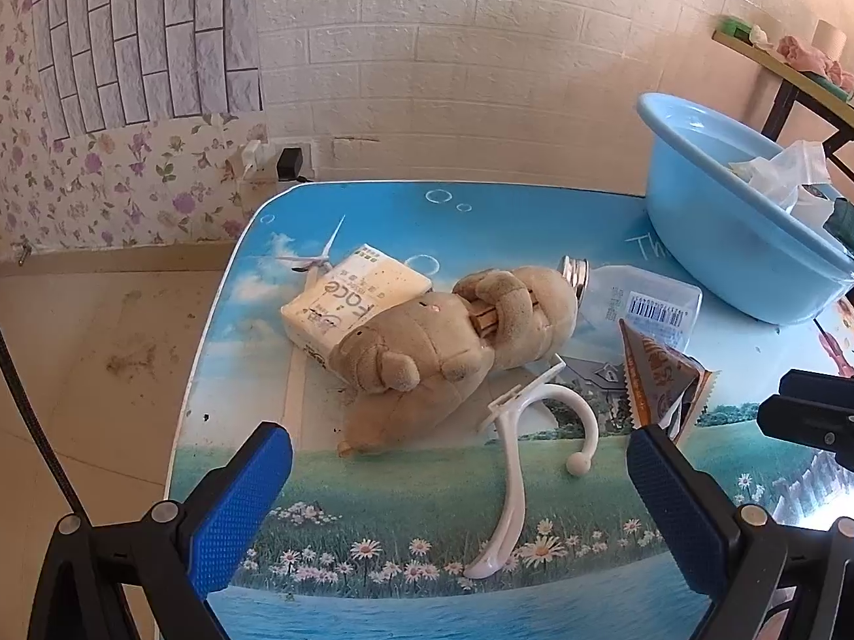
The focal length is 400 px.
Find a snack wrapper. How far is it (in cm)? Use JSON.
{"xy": [662, 377], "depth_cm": 16.3}
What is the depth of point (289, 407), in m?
0.17
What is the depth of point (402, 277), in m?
0.20
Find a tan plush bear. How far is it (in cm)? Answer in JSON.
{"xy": [436, 354], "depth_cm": 13.8}
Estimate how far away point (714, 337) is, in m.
0.22
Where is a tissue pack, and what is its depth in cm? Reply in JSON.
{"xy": [351, 302], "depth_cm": 18.2}
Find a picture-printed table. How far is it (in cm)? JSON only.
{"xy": [455, 624], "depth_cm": 11.2}
